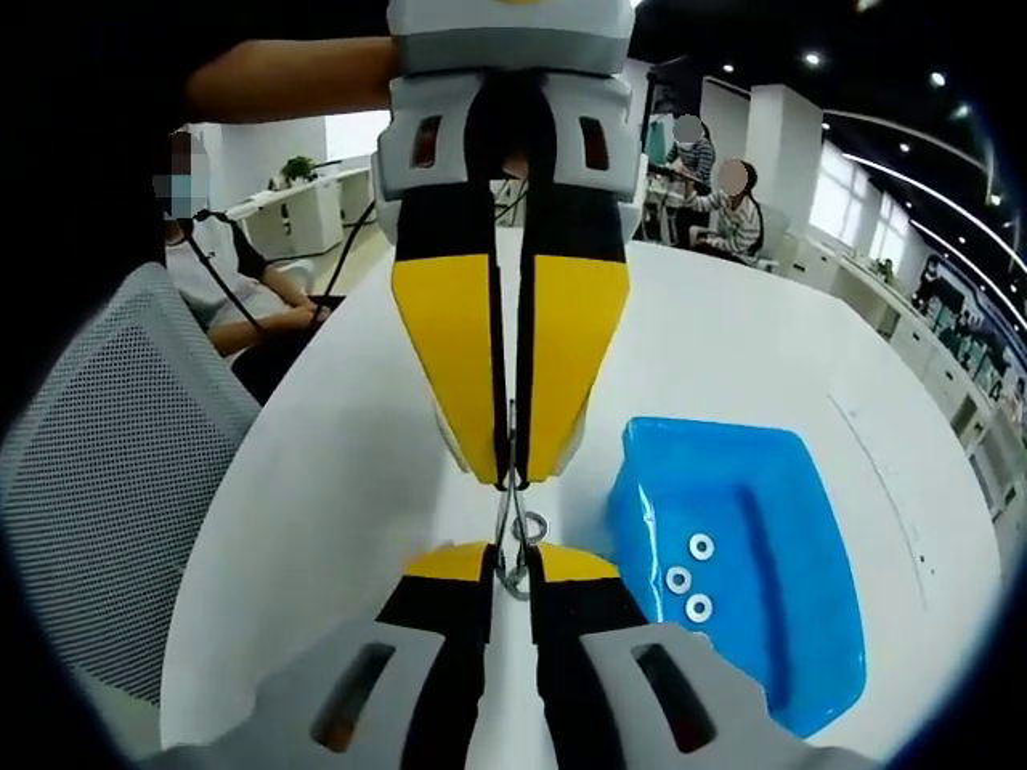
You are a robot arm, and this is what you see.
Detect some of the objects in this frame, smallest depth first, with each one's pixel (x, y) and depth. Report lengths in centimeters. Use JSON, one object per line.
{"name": "metal washer", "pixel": [698, 608], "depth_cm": 12.8}
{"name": "metal washer", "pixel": [677, 578], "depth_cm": 14.2}
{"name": "metal washer", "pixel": [700, 546], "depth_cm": 15.5}
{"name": "gray mesh chair", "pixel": [775, 222], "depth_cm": 150.8}
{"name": "green potted plant", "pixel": [302, 167], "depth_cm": 245.2}
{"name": "white cabinet", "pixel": [315, 222], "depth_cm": 252.4}
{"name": "white cabinet", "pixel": [353, 190], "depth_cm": 312.1}

